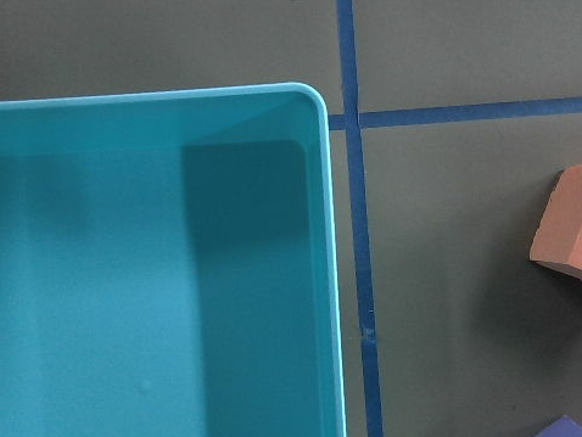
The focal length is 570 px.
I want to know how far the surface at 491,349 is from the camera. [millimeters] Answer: 355 millimeters
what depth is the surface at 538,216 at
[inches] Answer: 14 inches
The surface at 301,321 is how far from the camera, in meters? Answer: 0.36 meters
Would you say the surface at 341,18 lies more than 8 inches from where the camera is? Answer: yes
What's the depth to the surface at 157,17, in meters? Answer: 0.37 meters
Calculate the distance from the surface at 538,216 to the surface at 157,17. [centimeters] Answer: 27 centimeters
